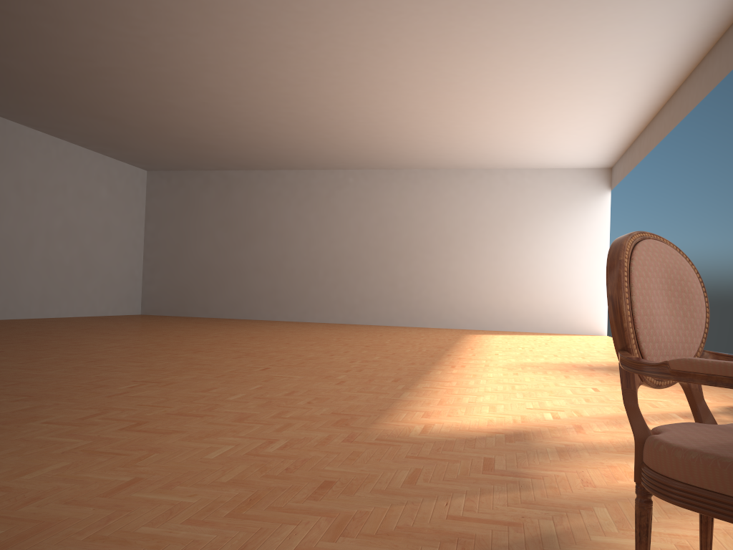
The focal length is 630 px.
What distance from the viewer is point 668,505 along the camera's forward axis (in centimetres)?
233

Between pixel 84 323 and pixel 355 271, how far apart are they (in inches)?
261

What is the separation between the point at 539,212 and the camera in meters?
15.5

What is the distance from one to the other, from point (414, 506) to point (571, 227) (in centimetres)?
1407

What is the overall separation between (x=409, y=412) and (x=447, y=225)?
12.2m

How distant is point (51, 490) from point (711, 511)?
2.07 m

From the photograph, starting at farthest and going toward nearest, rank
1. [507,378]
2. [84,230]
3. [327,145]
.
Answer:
[84,230]
[327,145]
[507,378]

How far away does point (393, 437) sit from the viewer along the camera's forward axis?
330 cm

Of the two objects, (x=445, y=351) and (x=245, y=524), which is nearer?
(x=245, y=524)

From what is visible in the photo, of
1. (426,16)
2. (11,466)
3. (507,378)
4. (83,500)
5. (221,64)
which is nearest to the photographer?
(83,500)

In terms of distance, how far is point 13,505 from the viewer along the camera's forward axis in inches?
82.3

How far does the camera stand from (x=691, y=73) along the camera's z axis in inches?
346

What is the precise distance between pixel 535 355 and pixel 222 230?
10.7 metres

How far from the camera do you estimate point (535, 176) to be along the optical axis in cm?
1550

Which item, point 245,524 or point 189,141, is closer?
point 245,524

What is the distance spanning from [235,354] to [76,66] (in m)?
5.33

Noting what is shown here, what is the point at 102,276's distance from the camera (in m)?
15.9

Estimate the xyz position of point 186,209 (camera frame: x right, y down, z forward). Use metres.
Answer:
(-4.94, -2.01, 17.41)

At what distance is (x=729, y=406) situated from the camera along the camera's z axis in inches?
188

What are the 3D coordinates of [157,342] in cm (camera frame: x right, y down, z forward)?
(-284, 81, 861)

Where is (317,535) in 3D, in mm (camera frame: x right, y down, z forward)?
(-149, 765, 1924)

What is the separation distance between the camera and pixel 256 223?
17.0 m

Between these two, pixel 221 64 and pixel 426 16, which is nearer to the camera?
pixel 426 16
